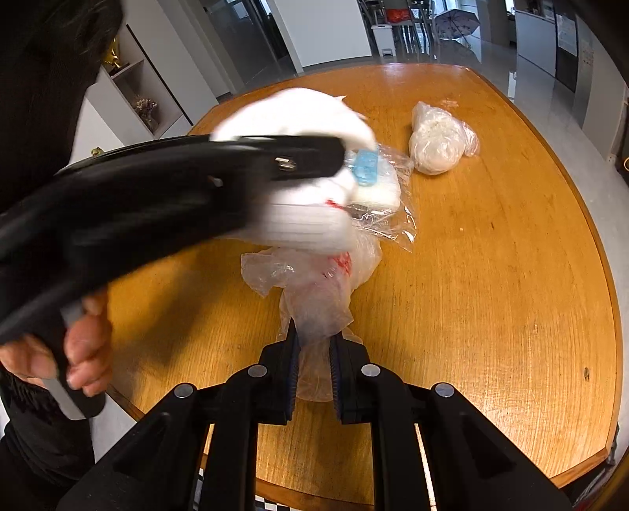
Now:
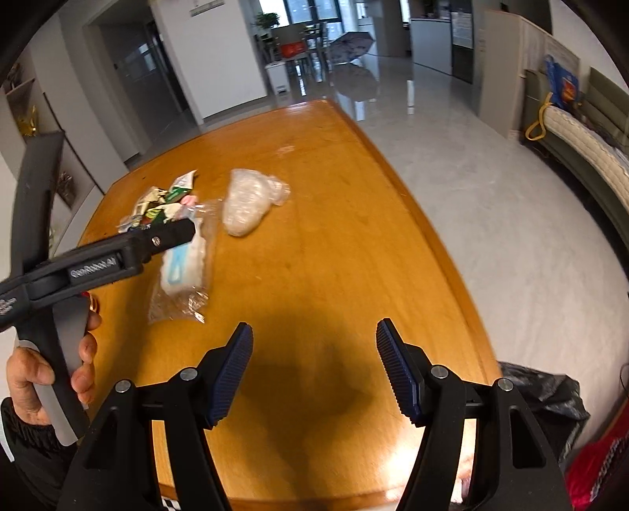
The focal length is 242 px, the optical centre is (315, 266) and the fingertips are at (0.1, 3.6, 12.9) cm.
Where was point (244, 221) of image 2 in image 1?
[447, 158]
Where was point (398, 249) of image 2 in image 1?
[579, 243]
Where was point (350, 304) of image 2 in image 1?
[548, 284]
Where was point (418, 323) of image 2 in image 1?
[592, 322]
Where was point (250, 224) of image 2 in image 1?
[451, 164]
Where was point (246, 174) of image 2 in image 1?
[439, 111]
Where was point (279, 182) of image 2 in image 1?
[471, 131]
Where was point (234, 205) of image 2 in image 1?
[433, 139]
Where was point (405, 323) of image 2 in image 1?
[585, 318]
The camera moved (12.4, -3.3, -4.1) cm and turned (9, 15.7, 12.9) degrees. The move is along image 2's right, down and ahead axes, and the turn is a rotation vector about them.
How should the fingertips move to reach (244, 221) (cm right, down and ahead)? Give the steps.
Same point in image 1: (447, 158)
Lens distortion: too large to triangulate
Depth by eye: about 26.8 cm
Right of the camera: about -8.2 cm
Down from the camera: about -5.3 cm
From the fingertips = (right, down, depth) - fingertips = (-8.2, -5.3, 26.8) - (0.1, 3.6, 12.9) = (-8.3, -8.9, 13.9) cm
Between the fingers? no
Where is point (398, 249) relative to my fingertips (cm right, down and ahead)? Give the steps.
Same point in image 1: (579, 243)
Lens distortion: too large to triangulate
Depth by eye: about 24.1 cm
Right of the camera: about 8.7 cm
Down from the camera: about -1.9 cm
From the fingertips = (right, down, depth) - fingertips = (8.7, -1.9, 24.1) - (0.1, 3.6, 12.9) = (8.6, -5.5, 11.2) cm
Between the fingers? no
